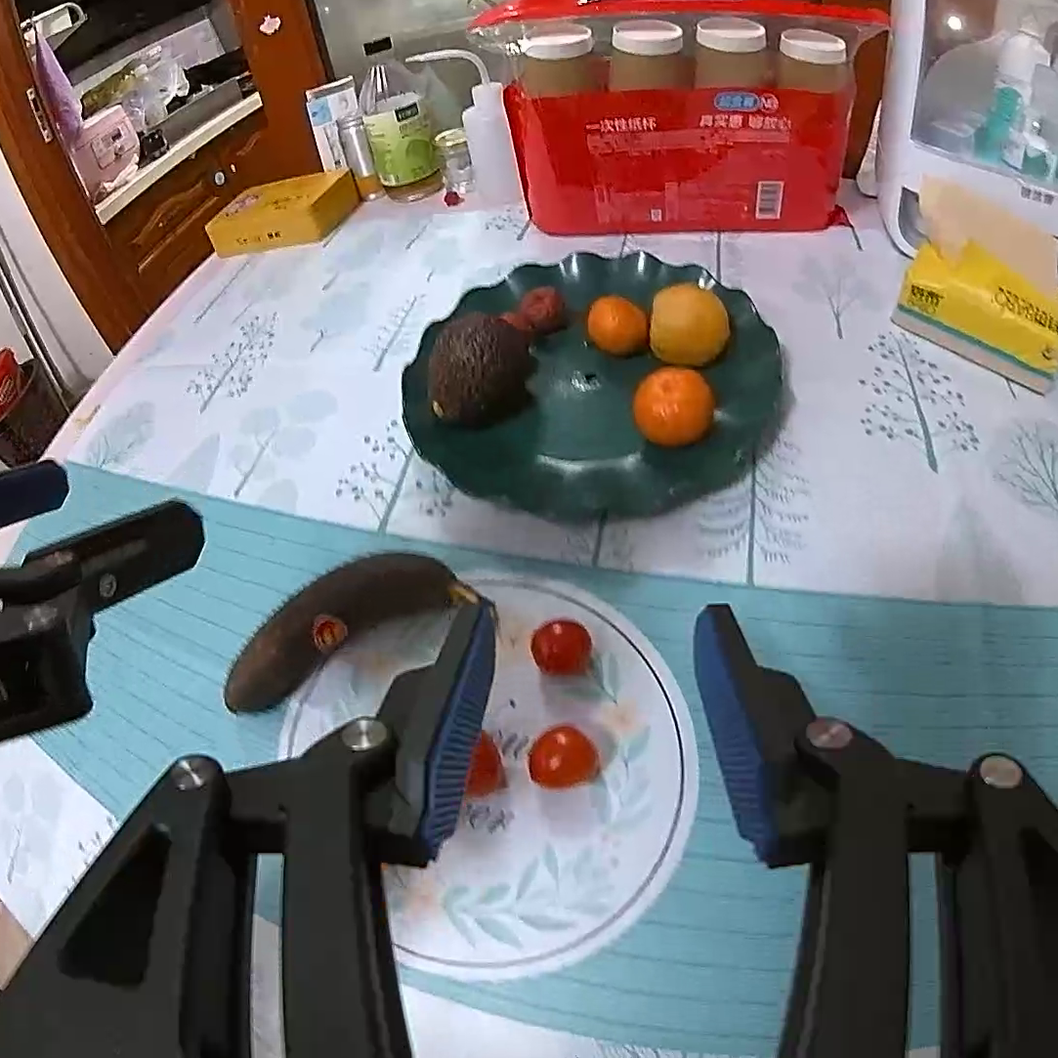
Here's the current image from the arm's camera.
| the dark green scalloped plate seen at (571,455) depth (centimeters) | 34.7 |
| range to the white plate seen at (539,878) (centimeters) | 20.8 |
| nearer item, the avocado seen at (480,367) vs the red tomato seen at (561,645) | red tomato |
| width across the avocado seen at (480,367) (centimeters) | 5.8 |
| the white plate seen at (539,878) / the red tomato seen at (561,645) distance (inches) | 4.2 |
